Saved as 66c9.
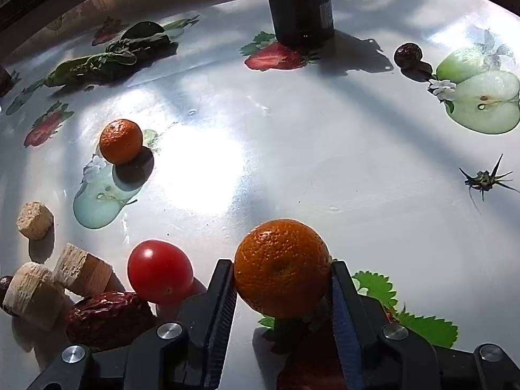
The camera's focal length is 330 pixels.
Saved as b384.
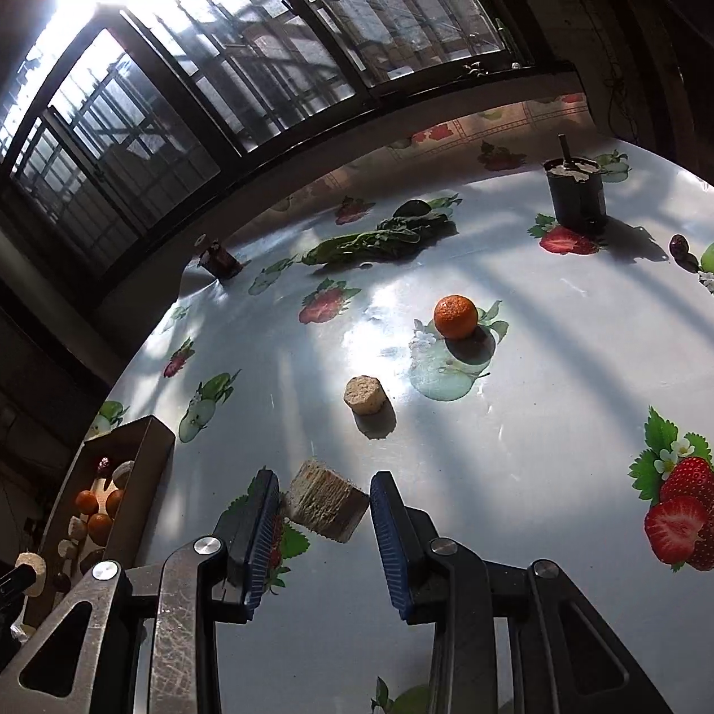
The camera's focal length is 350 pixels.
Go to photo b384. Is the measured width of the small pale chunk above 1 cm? yes
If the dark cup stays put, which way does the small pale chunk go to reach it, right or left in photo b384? right
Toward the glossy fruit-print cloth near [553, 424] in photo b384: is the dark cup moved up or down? down
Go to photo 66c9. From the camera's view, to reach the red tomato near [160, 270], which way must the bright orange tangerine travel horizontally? left
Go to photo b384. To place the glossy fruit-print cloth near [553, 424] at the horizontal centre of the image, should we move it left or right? left
